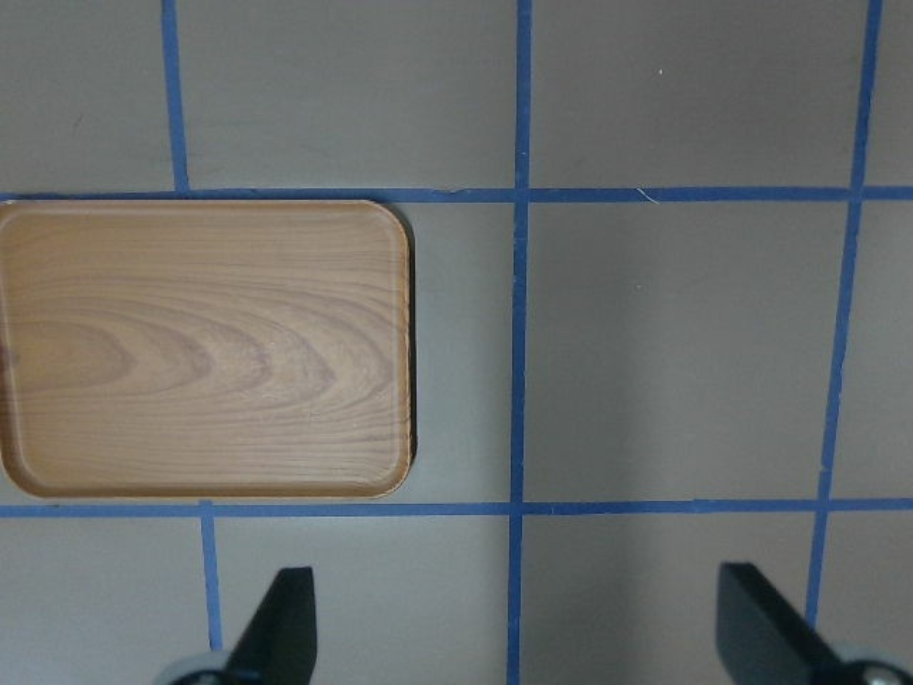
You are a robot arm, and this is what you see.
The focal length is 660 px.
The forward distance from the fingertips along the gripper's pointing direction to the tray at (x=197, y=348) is 33.5cm.
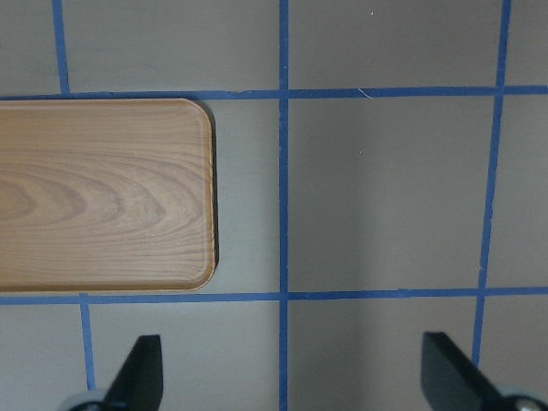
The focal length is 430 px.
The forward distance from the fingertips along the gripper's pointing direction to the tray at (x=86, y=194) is 33.6cm.
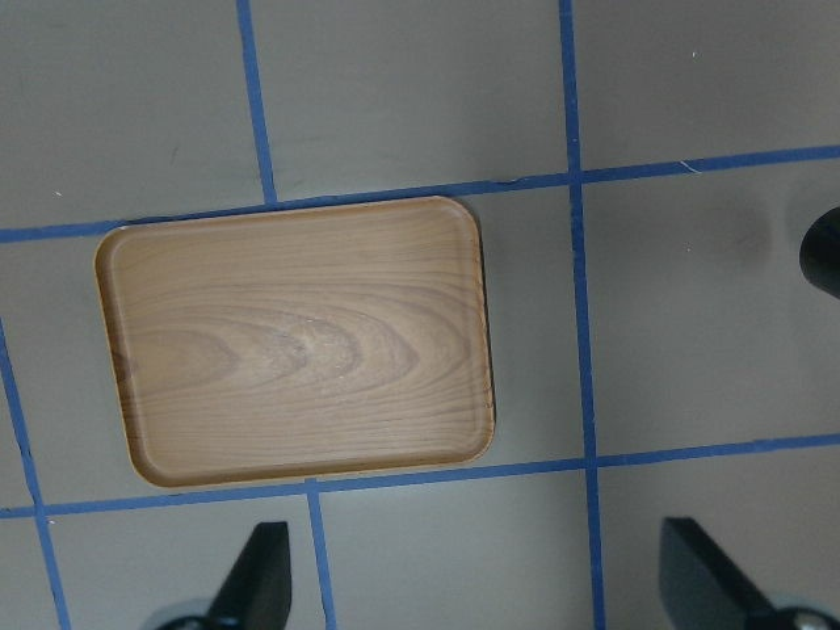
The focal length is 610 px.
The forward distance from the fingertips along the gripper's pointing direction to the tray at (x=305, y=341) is 34.7cm.
